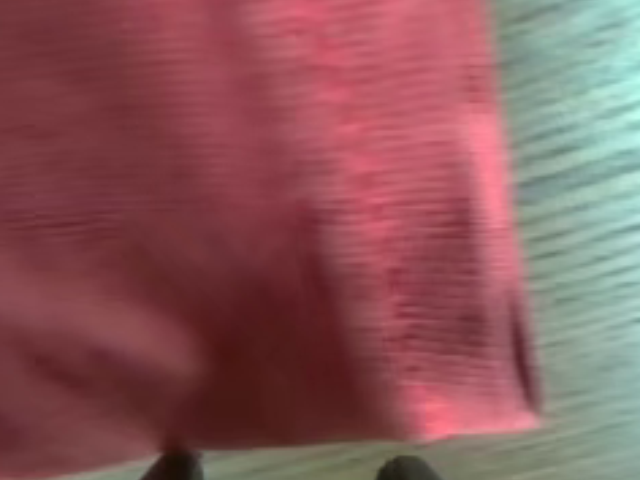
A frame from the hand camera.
Estimate the distance from the camera to the surface at (66, 212). Use cm.
Around 8.0 centimeters.
Estimate the distance from the camera to the surface at (12, 153). Use cm.
Around 7.5 centimeters.
Estimate the distance from the camera to the surface at (315, 294). Use cm.
Around 8.7 centimeters.
Estimate the distance from the camera to the surface at (481, 329). Use cm.
Around 9.5 centimeters.
Estimate the distance from the camera to the surface at (616, 28). Use cm.
Around 7.2 centimeters.
Estimate the distance from the camera to the surface at (50, 115). Use cm.
Around 7.3 centimeters.
what depth is the surface at (614, 269) at
Use cm.
Around 9.2 centimeters.
